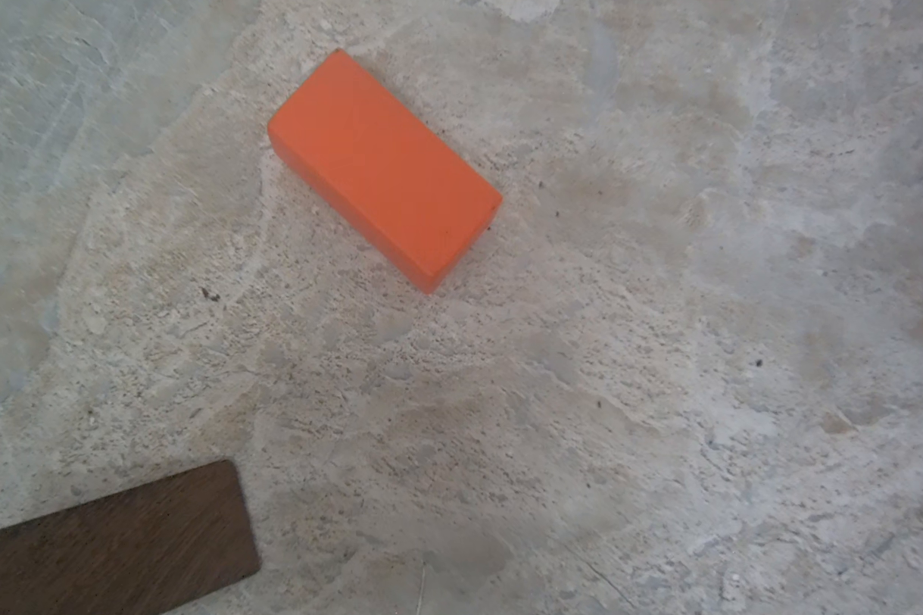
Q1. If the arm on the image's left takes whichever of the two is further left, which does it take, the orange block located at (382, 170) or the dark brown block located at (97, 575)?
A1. the dark brown block

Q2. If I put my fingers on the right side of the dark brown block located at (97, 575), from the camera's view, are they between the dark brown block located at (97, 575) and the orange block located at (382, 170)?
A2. yes

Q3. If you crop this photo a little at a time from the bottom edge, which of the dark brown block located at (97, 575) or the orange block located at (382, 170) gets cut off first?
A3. the dark brown block

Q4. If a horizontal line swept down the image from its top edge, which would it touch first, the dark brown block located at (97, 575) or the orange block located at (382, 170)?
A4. the orange block

